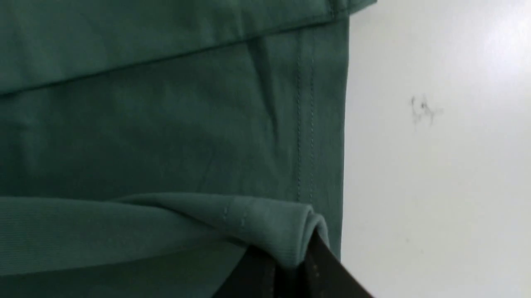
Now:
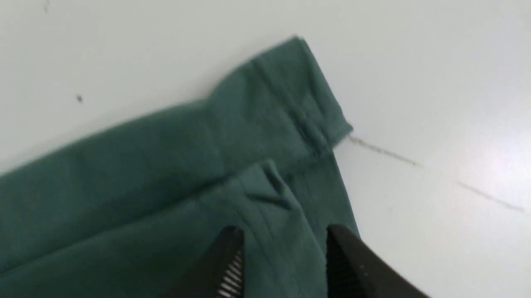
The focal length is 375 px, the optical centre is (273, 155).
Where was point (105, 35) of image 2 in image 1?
out of view
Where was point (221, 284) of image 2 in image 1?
on the gripper
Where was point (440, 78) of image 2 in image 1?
out of view
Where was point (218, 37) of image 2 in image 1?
out of view
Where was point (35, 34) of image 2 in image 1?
out of view
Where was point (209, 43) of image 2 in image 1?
out of view
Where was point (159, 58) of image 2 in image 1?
out of view
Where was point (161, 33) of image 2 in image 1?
out of view
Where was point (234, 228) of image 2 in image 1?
on the gripper
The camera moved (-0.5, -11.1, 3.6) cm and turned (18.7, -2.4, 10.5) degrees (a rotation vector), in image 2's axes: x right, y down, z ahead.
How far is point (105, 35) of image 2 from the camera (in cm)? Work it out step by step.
In image 1: out of view, so can't triangulate
Depth by eye ≈ 19.1 cm
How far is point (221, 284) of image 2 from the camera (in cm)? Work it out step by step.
In image 1: it moves with the camera, so can't triangulate
Depth by eye ≈ 8.2 cm
